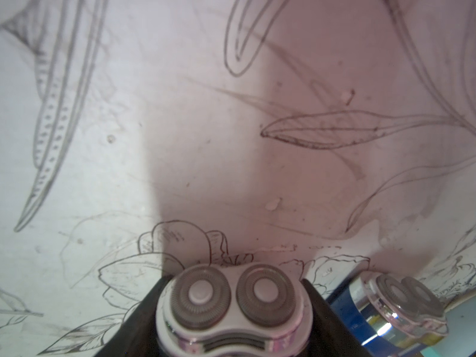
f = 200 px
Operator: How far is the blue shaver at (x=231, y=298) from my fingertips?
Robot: 2.9 cm
